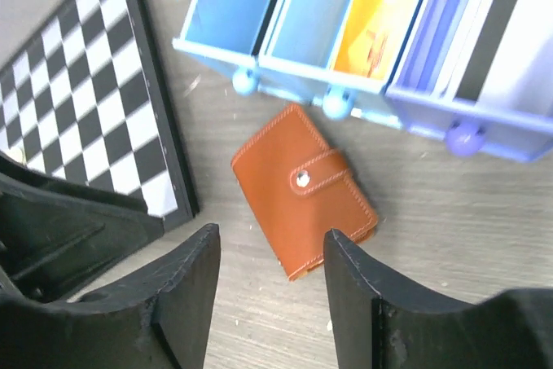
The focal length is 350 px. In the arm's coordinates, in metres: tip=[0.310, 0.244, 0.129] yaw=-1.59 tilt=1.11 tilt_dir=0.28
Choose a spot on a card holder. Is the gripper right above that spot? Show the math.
Card holder: at (300, 191)
Spot straight below the gripper: (354, 241)
Error right in the picture ~ -0.029 m
Error up in the picture ~ 0.034 m
Picture right, in the arm's axes = (cos(yaw), sin(yaw)) = (cos(-1.59), sin(-1.59)) = (-0.019, -1.000)
Picture up, in the arm's axes = (-sin(yaw), cos(yaw)) = (1.000, -0.019)
Move = error right * picture right + error up * picture up = -0.029 * (-0.019, -1.000) + 0.034 * (1.000, -0.019) = (0.035, 0.028) m
Goal = tip + move = (0.310, 0.244) + (0.035, 0.028) = (0.345, 0.272) m
Length of the move = sqrt(0.035**2 + 0.028**2) = 0.045 m
Lined up (within 0.02 m)? 0.045 >= 0.02, so no
